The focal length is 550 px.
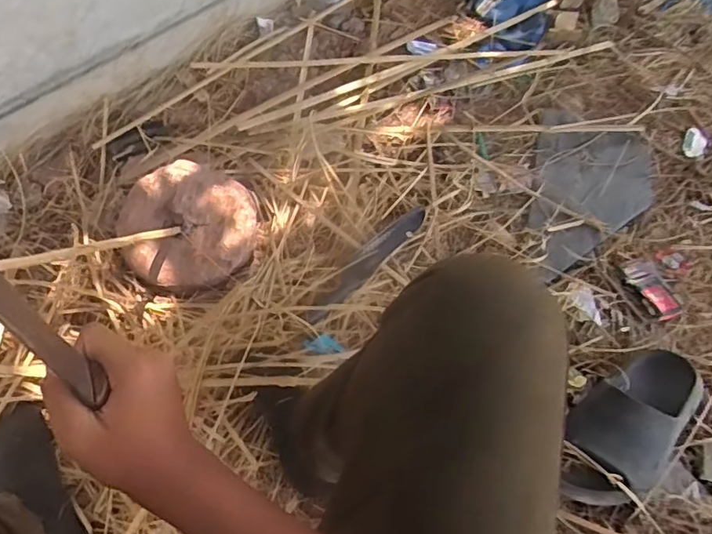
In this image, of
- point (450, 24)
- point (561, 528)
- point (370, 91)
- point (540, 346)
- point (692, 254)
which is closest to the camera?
point (540, 346)

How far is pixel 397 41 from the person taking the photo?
1147 mm

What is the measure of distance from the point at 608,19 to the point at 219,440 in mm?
1150

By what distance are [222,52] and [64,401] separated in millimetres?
905

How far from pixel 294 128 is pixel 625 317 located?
63.5 cm

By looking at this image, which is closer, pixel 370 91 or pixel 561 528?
pixel 561 528

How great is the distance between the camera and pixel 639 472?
0.730 metres

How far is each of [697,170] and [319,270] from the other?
700 mm

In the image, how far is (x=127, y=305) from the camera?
0.810 m

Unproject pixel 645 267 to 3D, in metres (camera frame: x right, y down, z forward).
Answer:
(0.462, 0.000, 0.945)

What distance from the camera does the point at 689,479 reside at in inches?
30.01

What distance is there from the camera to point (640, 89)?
113.6cm

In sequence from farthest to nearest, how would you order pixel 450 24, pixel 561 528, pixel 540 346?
pixel 450 24 > pixel 561 528 > pixel 540 346

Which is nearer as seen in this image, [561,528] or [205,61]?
[561,528]

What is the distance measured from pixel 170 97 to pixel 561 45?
80.2 centimetres

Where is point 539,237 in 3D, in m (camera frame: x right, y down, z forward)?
(0.303, -0.049, 0.960)

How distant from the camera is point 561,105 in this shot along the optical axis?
110.6 cm

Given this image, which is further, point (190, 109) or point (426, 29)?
point (426, 29)

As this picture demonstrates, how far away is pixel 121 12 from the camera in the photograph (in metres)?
0.889

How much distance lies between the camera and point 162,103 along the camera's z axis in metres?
1.021

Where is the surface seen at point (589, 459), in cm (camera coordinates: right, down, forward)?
(28.6, 24.0, 72.1)

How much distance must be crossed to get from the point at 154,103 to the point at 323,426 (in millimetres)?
720

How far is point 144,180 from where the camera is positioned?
2.723ft
